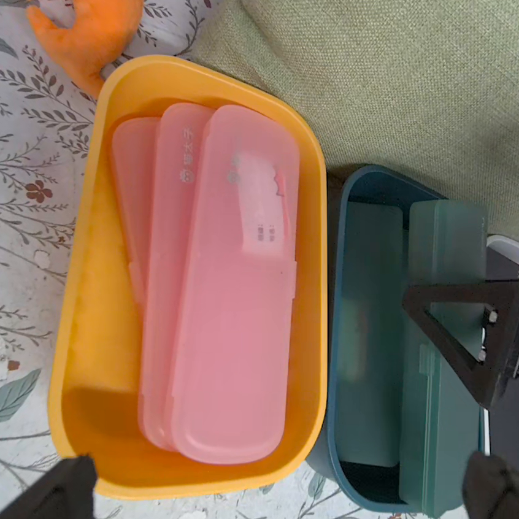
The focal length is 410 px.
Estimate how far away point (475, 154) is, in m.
0.319
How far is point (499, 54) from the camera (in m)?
0.255
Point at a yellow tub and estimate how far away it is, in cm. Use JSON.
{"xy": [97, 345], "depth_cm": 26.2}
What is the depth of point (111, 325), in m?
0.268
